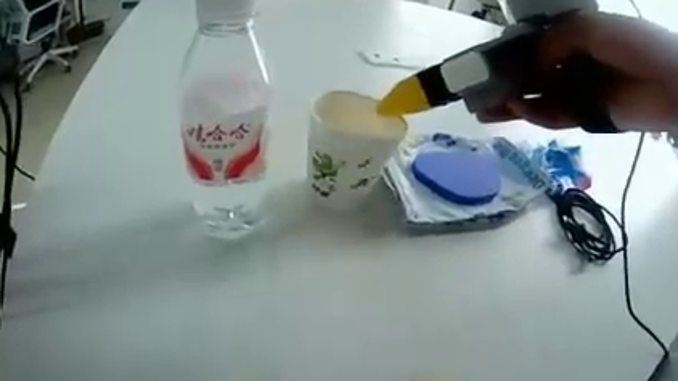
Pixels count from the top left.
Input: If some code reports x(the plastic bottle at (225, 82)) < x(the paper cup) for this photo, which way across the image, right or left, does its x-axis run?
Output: Right.
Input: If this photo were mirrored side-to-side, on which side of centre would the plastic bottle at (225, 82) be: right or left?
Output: Right.
